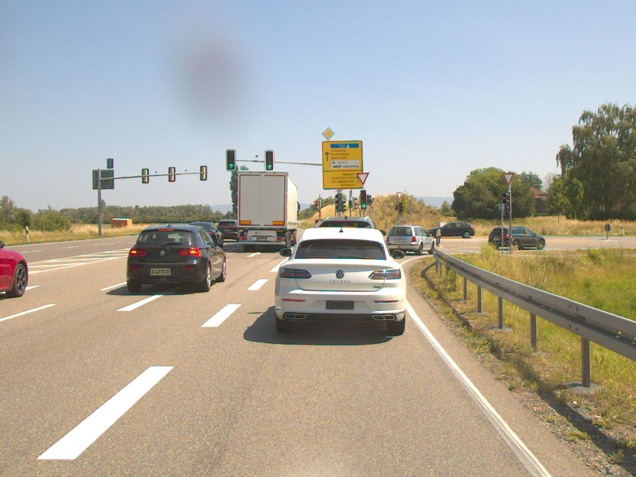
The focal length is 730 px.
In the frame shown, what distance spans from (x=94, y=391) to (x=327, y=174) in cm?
4104

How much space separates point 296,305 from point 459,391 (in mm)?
2955

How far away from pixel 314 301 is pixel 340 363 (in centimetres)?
117

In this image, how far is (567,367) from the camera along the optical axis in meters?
7.99

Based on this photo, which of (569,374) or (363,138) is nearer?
(569,374)

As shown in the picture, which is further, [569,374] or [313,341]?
[313,341]

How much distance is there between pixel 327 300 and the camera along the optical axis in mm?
9275

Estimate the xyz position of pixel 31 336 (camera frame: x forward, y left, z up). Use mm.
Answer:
(10022, 3877, -1255)

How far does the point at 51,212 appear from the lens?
64973 millimetres

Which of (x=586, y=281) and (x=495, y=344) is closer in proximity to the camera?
(x=495, y=344)

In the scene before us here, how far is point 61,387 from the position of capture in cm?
692

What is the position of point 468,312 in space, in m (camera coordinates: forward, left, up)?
(13.02, -2.71, -1.27)

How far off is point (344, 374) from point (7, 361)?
3.77 metres

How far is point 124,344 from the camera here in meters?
9.24

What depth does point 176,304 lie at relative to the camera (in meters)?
13.7

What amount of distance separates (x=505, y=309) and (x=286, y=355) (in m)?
6.11

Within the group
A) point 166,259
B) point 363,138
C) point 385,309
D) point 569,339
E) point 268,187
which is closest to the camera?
point 385,309

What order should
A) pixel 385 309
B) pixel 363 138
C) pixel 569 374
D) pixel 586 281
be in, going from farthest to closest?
pixel 363 138, pixel 586 281, pixel 385 309, pixel 569 374

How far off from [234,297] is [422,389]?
27.9 feet

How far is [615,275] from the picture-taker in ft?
126

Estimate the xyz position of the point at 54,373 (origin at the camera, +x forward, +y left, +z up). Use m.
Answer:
(7.66, 2.72, -1.33)

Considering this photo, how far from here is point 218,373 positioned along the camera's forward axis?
24.3 ft

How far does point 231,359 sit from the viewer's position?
8.25 metres
